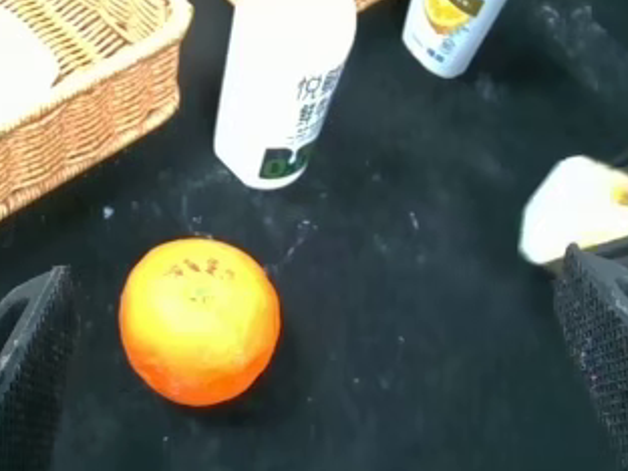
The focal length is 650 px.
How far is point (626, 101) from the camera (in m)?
0.471
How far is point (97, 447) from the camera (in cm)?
30.2
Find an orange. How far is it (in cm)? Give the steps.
Pixel: (202, 321)
Edge pixels: (200, 238), (200, 407)
Size in the image = 407 - 238 = 169 px
Physical size ~ 7.4 cm
Distance = focal length * physical size / size in the image = 650 * 7.4 / 169 = 28.5 cm
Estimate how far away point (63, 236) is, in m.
0.347
